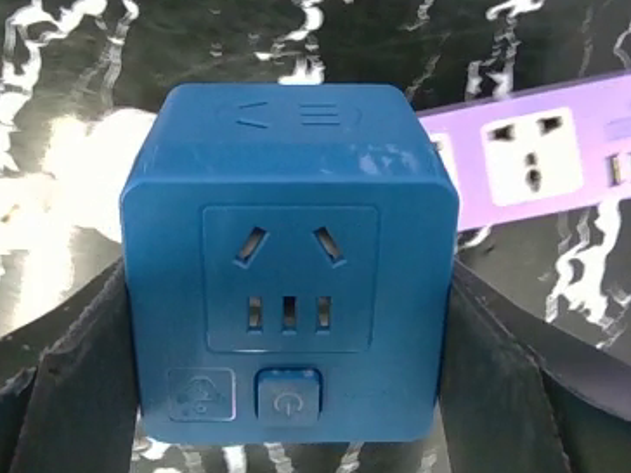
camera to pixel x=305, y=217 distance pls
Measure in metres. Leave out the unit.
0.116
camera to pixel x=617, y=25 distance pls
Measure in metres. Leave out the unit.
0.293
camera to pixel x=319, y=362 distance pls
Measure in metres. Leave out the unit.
0.127
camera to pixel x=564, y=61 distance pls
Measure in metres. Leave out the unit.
0.298
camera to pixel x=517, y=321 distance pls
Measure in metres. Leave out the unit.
0.102
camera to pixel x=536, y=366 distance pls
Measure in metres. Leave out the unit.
0.086
